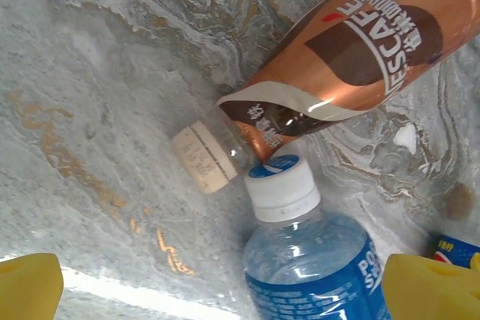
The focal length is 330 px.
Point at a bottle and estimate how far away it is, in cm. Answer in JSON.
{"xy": [406, 12], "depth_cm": 13.2}
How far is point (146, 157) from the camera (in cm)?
16.4
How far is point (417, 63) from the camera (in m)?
0.14
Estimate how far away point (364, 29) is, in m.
0.13
